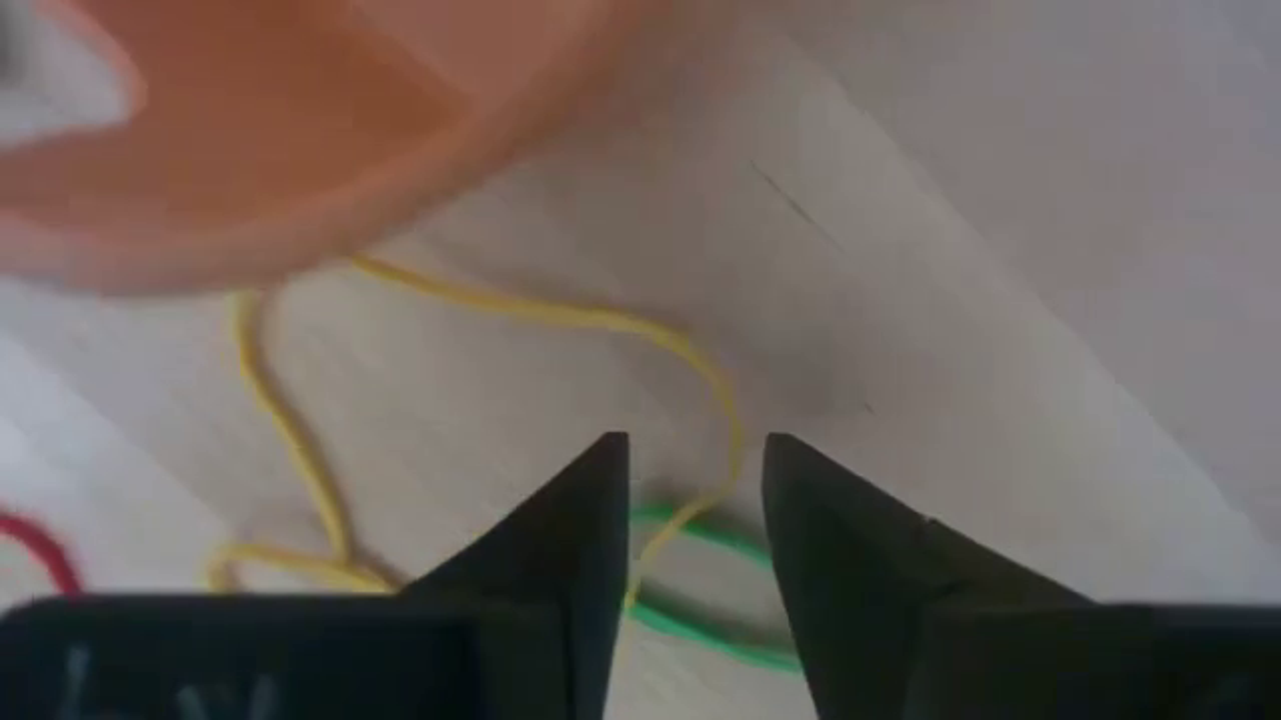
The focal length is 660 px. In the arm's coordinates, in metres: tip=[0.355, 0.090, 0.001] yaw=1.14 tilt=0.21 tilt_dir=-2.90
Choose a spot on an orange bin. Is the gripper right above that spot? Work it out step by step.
Orange bin: at (327, 111)
Going straight down, the gripper lands at: (703, 447)
Error right in the picture ≈ -0.061 m
Error up in the picture ≈ 0.058 m
Picture right, in the arm's axes = (cos(yaw), sin(yaw)) = (cos(1.14), sin(1.14)) = (0.418, 0.909)
Picture up, in the arm's axes = (-sin(yaw), cos(yaw)) = (-0.909, 0.418)
Move = error right * picture right + error up * picture up = -0.061 * (0.418, 0.909) + 0.058 * (-0.909, 0.418) = (-0.078, -0.031) m
New position = tip + move = (0.355, 0.090) + (-0.078, -0.031) = (0.277, 0.059) m
Distance to move = sqrt((-0.078)^2 + (-0.031)^2) = 0.084 m
Lined up (within 0.02 m)? 0.084 >= 0.02, so no
